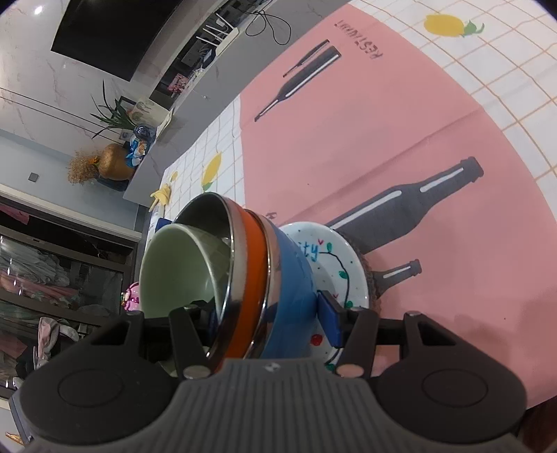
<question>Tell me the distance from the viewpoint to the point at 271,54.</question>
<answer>1.165 meters</answer>
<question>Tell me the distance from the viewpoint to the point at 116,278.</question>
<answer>2.148 meters</answer>
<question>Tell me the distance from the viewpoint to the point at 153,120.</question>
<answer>1.622 meters</answer>
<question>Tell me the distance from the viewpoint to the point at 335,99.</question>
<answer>0.272 meters</answer>
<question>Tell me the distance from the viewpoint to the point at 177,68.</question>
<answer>1.382 meters</answer>
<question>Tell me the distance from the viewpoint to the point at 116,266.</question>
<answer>2.099 meters</answer>
